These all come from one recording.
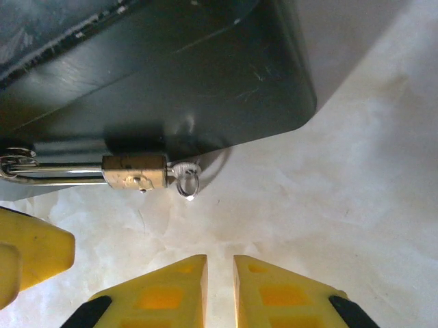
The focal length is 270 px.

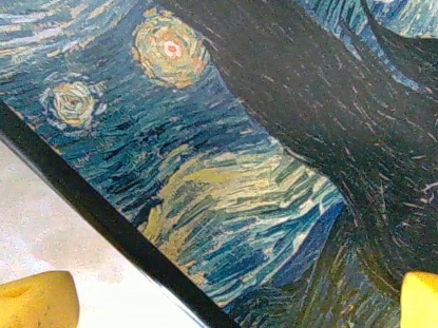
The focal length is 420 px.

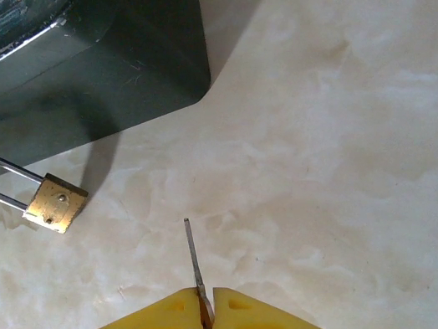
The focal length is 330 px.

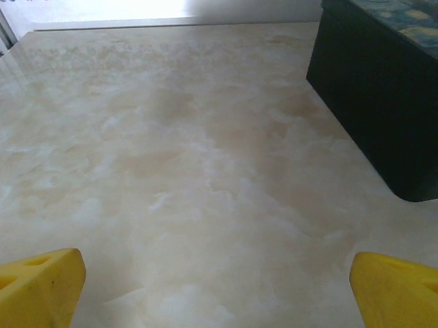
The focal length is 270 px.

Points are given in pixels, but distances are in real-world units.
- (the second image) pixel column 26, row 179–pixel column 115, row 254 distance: 1.7 inches
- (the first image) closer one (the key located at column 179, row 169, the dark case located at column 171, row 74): The dark case
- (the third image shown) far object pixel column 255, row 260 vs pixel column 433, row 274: Pixel column 255, row 260
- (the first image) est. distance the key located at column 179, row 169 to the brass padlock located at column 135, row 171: 0.8 inches
